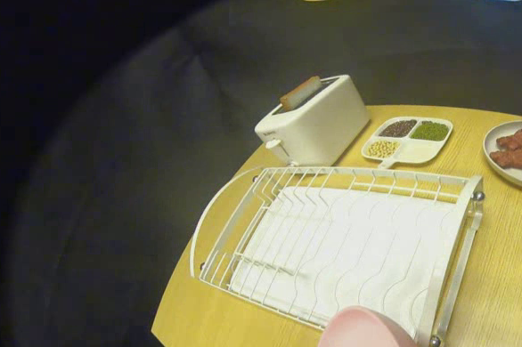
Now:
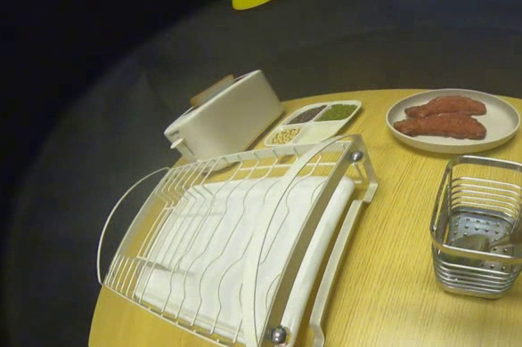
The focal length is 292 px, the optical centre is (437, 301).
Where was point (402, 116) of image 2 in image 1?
[494, 146]
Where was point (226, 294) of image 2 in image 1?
[347, 297]
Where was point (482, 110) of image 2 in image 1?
out of view
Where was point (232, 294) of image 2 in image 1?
[354, 299]
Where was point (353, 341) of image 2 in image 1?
[467, 345]
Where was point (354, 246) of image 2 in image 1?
[467, 268]
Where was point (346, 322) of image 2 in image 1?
[462, 330]
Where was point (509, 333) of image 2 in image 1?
out of view
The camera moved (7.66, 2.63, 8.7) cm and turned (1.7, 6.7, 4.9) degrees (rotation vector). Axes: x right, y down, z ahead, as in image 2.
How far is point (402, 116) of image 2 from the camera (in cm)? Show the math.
Same point in image 1: (494, 146)
Lens distortion: too large to triangulate
Estimated depth ~ 37.2 cm
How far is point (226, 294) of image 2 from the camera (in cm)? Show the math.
Same point in image 1: (347, 297)
Lens distortion: too large to triangulate
Estimated depth ~ 26.6 cm
